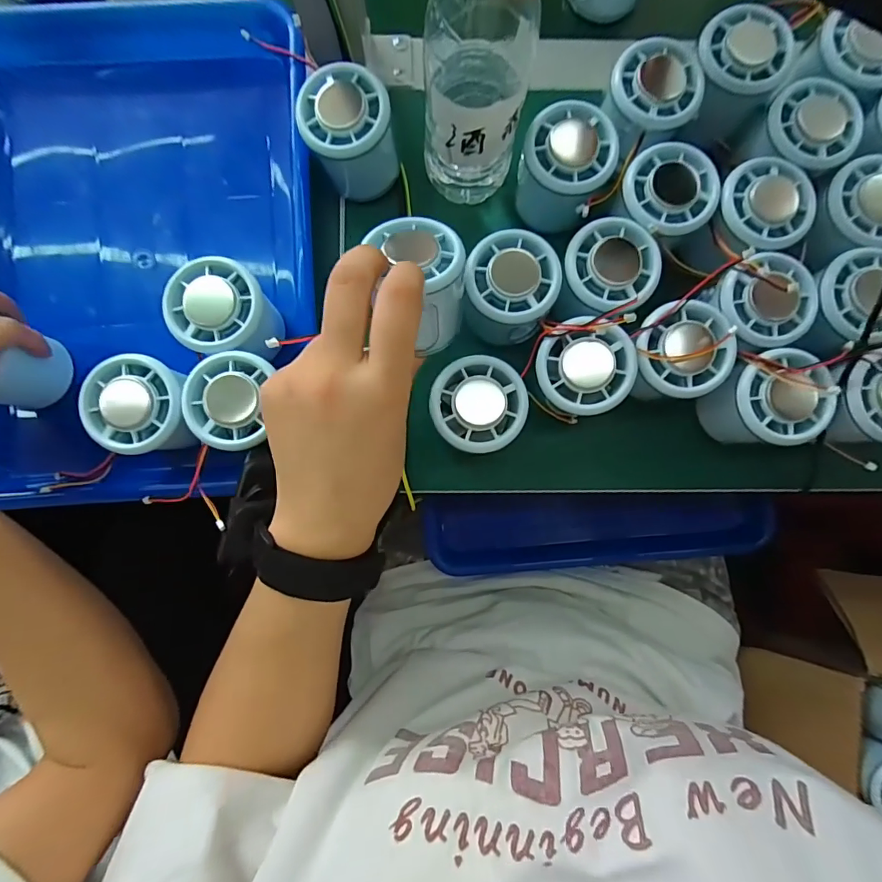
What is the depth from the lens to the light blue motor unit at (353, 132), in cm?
30.5
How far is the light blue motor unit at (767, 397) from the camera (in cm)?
29.6
